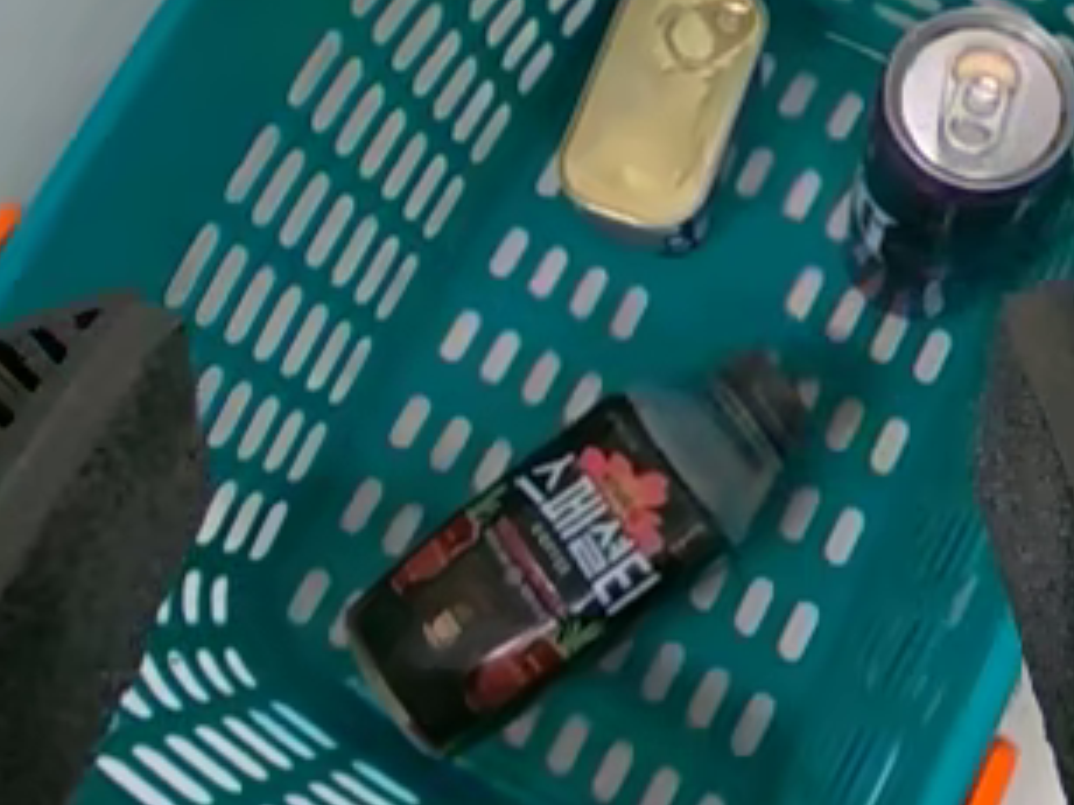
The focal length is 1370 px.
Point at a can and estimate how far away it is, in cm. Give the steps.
Location: (977, 117)
Opposite edges: (872, 127), (1049, 181)
Size in the image = sqrt((1049 - 872)^2 + (181 - 127)^2) = 185 px
Real size: about 5.1 cm
Depth = focal length * real size / size in the image = 1370 * 5.1 / 185 = 37.8 cm
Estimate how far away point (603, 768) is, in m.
0.473
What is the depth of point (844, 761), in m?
0.374
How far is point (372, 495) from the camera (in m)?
0.511
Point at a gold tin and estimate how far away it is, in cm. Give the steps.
Location: (641, 152)
Opposite edges: (589, 77), (732, 126)
Size in the image = sqrt((732 - 589)^2 + (126 - 77)^2) = 151 px
Real size: about 5.5 cm
Depth = focal length * real size / size in the image = 1370 * 5.5 / 151 = 49.9 cm
